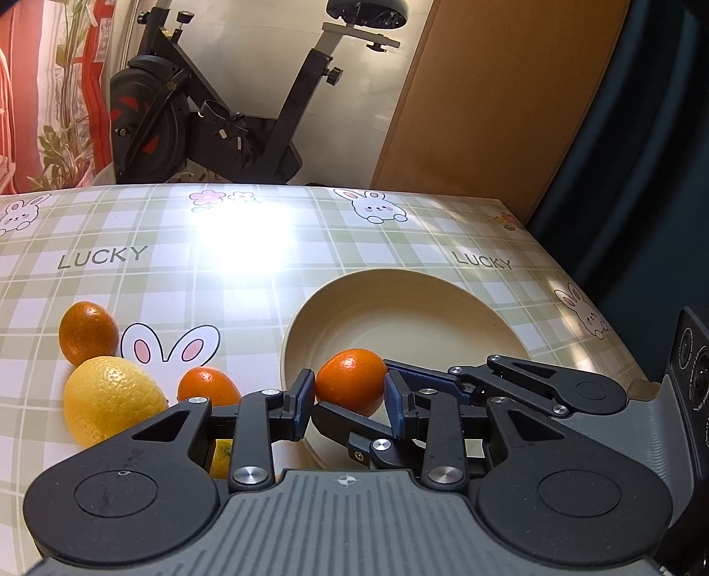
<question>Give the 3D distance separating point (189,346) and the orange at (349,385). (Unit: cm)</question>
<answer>12.3 centimetres</answer>
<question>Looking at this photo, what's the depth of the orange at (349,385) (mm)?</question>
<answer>145 millimetres</answer>
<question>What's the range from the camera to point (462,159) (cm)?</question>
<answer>52.1 centimetres</answer>
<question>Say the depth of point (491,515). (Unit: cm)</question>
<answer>4.6 centimetres</answer>
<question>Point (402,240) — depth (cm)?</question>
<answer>35.6 centimetres</answer>
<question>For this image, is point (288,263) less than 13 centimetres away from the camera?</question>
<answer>no</answer>
